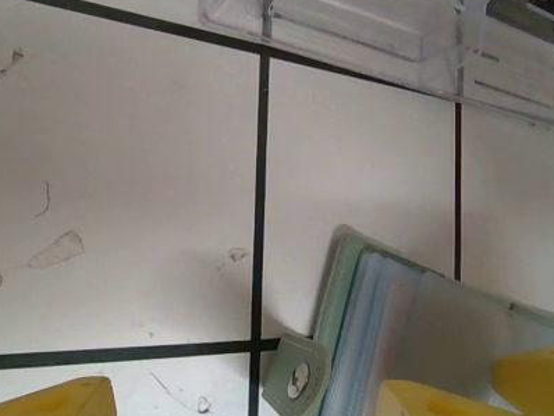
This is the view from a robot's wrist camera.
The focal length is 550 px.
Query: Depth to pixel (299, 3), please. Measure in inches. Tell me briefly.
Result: Pixel (299, 3) sits 7.8 inches from the camera.
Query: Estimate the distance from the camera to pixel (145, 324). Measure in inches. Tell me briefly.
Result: The range from the camera to pixel (145, 324) is 6.3 inches.
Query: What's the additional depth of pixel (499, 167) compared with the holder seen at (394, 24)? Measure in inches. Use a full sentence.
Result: The offset in depth of pixel (499, 167) relative to the holder seen at (394, 24) is 1.4 inches.
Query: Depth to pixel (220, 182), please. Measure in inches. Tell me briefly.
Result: Pixel (220, 182) sits 7.0 inches from the camera.
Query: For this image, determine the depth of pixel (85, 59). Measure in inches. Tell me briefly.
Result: The z-distance from the camera to pixel (85, 59) is 6.1 inches.
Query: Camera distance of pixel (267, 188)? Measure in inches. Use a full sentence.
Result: The estimated depth of pixel (267, 188) from the camera is 7.4 inches.
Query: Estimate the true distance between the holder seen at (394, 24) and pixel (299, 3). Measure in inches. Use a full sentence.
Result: The vector from the holder seen at (394, 24) to pixel (299, 3) has a length of 1.8 inches.
